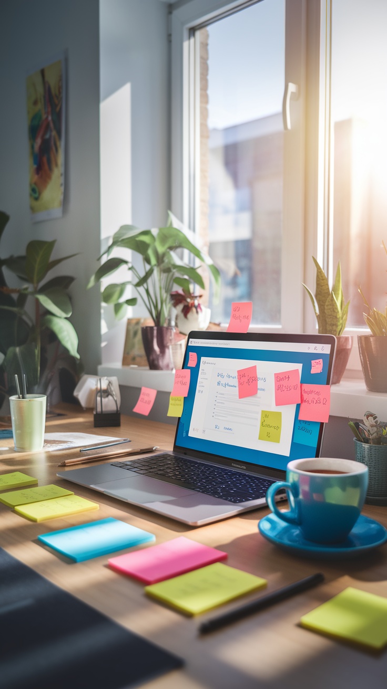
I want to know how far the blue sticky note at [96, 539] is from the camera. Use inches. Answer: Looks like 35.1 in.
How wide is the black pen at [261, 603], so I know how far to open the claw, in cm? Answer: 1.0 cm or so.
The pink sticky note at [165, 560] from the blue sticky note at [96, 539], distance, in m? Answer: Looks like 0.090 m.
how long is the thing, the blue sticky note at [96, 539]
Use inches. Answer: Approximately 4.5 in.
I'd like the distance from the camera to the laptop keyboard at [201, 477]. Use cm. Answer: Depth: 109.6 cm.
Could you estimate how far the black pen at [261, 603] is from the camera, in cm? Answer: Around 75.3 cm.
